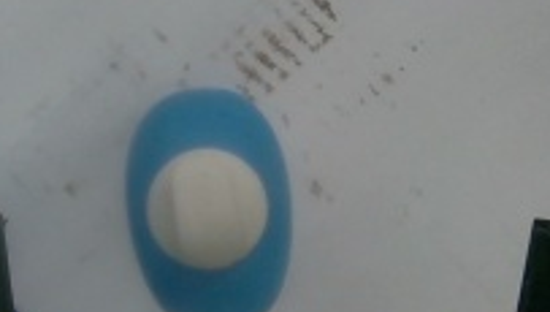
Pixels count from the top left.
**I wonder if the surface at (x=413, y=55) is further away from the camera than the surface at (x=237, y=250). Answer yes or no.**
Yes

**Where along the depth axis is the surface at (x=478, y=288), counting from the camera?**
Maybe 368 mm.

**The white cap — depth?**
I'd say 153 mm.

